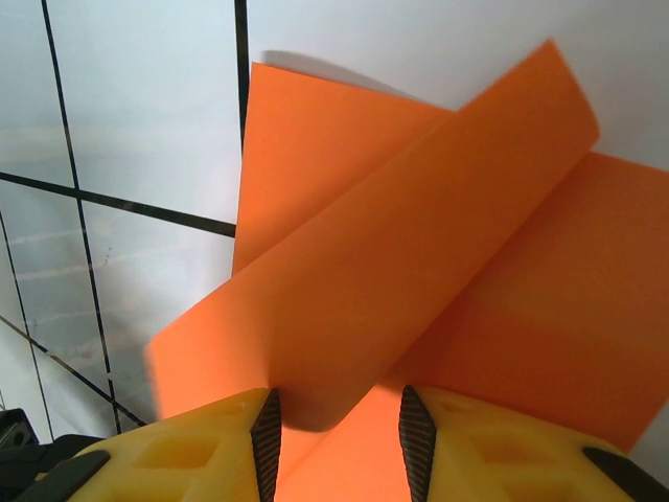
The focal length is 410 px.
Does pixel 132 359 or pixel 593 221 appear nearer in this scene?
pixel 593 221

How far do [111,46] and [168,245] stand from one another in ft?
0.210

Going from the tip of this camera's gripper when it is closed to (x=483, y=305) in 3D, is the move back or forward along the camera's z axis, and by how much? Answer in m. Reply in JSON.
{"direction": "back", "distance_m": 0.019}

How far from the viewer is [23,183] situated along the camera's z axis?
0.197 meters

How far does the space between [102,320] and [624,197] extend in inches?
7.57

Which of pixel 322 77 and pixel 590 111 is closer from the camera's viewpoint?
pixel 590 111

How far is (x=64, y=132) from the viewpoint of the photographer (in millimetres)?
159

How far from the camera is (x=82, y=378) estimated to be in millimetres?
214

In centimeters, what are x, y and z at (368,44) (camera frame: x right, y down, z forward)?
(0.7, -4.0, 7.8)

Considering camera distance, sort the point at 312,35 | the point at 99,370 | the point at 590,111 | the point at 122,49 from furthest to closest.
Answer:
the point at 99,370, the point at 122,49, the point at 312,35, the point at 590,111

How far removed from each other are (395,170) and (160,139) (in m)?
0.083

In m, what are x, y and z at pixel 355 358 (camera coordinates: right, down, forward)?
(0.004, 0.021, 0.083)

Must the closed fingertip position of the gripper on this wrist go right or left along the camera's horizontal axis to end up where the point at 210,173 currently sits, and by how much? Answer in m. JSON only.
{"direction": "left", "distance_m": 0.036}

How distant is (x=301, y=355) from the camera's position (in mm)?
89

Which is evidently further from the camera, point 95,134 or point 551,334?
point 95,134

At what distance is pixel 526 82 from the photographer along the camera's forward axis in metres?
0.063

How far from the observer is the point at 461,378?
0.264ft

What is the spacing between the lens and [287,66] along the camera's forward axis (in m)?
0.090

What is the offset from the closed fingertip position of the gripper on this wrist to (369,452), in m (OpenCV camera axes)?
(0.006, 0.013, 0.005)

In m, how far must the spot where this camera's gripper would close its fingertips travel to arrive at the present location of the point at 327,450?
0.019

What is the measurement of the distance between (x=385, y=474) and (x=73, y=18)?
0.551 ft

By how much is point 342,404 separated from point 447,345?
26 mm

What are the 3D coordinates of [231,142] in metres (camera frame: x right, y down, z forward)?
(-0.026, -0.029, 0.106)

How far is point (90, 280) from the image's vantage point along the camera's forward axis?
0.178m

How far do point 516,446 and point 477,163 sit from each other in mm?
47

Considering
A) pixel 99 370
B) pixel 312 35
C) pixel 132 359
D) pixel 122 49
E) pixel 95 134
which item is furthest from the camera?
pixel 99 370

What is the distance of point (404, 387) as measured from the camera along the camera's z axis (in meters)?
0.088
